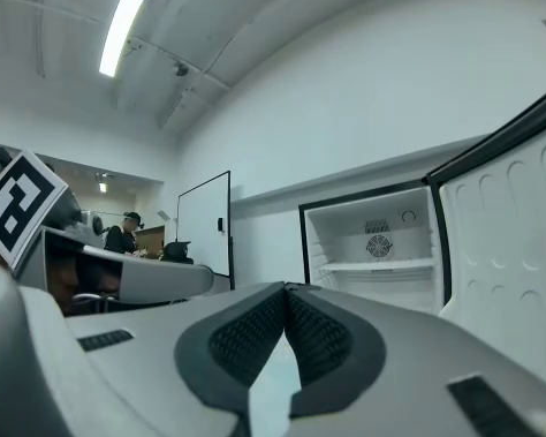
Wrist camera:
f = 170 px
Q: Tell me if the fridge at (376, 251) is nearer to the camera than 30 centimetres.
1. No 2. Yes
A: 1.
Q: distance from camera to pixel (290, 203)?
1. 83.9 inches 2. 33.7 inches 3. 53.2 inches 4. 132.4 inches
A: 3.
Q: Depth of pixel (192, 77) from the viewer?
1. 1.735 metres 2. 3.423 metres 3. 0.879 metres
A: 1.
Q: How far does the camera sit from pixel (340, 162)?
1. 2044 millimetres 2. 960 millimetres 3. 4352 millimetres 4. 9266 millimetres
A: 2.
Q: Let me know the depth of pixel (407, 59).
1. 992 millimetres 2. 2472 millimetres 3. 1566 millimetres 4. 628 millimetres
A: 4.
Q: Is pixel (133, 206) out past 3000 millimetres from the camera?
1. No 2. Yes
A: 2.
